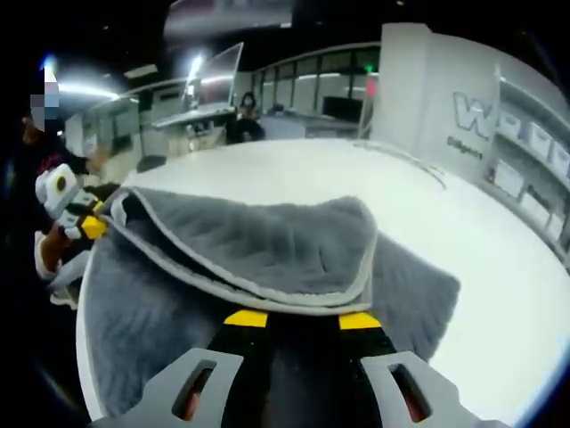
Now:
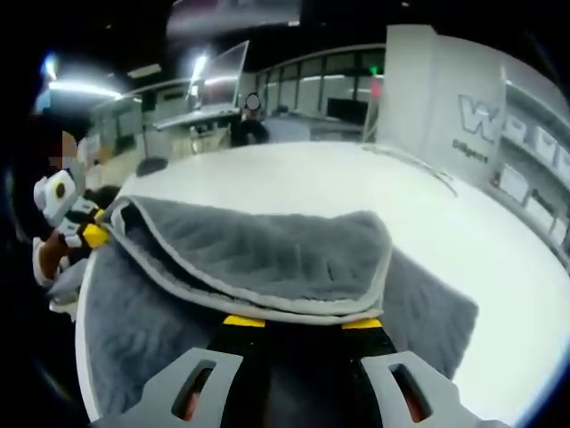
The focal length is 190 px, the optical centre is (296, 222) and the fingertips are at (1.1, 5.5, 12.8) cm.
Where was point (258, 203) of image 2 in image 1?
[255, 197]
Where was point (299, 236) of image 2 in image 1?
[292, 224]
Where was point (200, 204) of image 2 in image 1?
[198, 194]
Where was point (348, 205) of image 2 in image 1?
[337, 194]
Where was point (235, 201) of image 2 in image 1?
[232, 195]
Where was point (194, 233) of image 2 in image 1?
[194, 221]
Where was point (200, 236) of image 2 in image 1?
[200, 224]
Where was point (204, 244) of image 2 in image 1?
[203, 231]
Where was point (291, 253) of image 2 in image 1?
[285, 240]
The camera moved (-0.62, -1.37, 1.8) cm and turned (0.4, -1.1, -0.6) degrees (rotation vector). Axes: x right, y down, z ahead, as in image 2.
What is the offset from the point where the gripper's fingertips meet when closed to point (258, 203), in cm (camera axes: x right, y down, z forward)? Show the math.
In image 1: (255, 197)
Lens distortion: small
Without the rotation = (255, 197) rotated by (-0.4, 1.1, 0.6) degrees = (259, 198)
Shift in y = 198 - 203 = -5 px, too small to triangulate
Depth by eye ~ 27.1 cm
Right of the camera = (x - centre x) * depth / focal length = (258 - 296) * 27.1 / 190 = -5.4 cm
Down from the camera = (y - centre y) * depth / focal length = (203 - 222) * 27.1 / 190 = -2.7 cm
Offset = (right, down, depth) - fingertips = (-5.4, -2.7, 27.1) - (1.1, 5.5, 12.8) = (-6.5, -8.2, 14.3) cm
Would the fingertips close on that exact spot? no
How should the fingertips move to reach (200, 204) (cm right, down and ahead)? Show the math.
In image 1: (198, 194)
Lens distortion: small
Without the rotation = (198, 194) rotated by (-0.4, 1.1, 0.6) degrees = (203, 195)
Shift in y = 195 - 204 = -9 px, too small to triangulate
Depth by eye ~ 26.0 cm
Right of the camera ~ -14.5 cm
Down from the camera ~ -2.7 cm
Offset = (right, down, depth) - fingertips = (-14.5, -2.7, 26.0) - (1.1, 5.5, 12.8) = (-15.6, -8.2, 13.2) cm
Would the fingertips close on that exact spot? no
